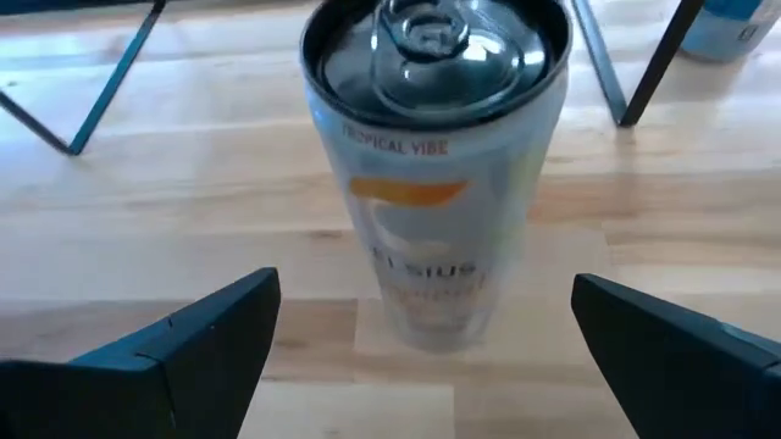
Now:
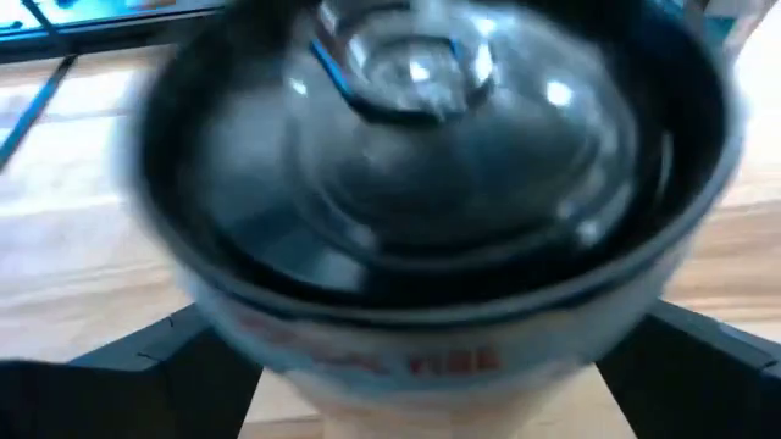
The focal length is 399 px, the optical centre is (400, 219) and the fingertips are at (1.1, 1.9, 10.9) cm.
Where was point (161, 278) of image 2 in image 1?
[235, 192]
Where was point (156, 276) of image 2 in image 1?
[230, 190]
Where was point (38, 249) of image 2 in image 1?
[144, 161]
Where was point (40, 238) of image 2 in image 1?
[145, 153]
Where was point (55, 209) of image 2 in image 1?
[156, 131]
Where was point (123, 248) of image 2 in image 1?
[206, 167]
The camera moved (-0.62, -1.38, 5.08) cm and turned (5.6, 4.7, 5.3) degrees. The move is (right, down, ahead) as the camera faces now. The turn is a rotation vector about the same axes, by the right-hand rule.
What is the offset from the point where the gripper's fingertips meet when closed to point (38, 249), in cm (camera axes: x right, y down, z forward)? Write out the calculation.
Match in image 1: (144, 161)
Lens distortion: small
Without the rotation = (144, 161) rotated by (-5.6, -4.7, -5.3) degrees = (94, 225)
Shift in x = 94 - 38 = 56 px
Pixels from centre = 94 - 400 = -306 px
Depth = (focal length * move right - pixels from centre * move ahead) / shift = (399 * (-0.62) - (-306) * 5.08) / 56 = (-247.38 - (-1554.48)) / 56 = 1307.1 / 56 = 23.3 cm
Right of the camera ≈ -21.5 cm
Down from the camera ≈ 1.7 cm
From the fingertips = (right, down, depth) - fingertips = (-21.5, 1.7, 23.3) - (1.1, 1.9, 10.9) = (-22.6, -0.2, 12.4) cm
Between the fingers? no
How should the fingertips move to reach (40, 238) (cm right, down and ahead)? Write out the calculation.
Match in image 1: (145, 153)
Lens distortion: small
Without the rotation = (145, 153) rotated by (-5.6, -4.7, -5.3) degrees = (95, 216)
Shift in x = 95 - 40 = 55 px
Pixels from centre = 95 - 400 = -305 px
Depth = (focal length * move right - pixels from centre * move ahead) / shift = (399 * (-0.62) - (-305) * 5.08) / 55 = (-247.38 - (-1549.4)) / 55 = 1302.02 / 55 = 23.7 cm
Right of the camera ≈ -21.7 cm
Down from the camera ≈ 1.1 cm
From the fingertips = (right, down, depth) - fingertips = (-21.7, 1.1, 23.7) - (1.1, 1.9, 10.9) = (-22.8, -0.8, 12.8) cm
Between the fingers? no
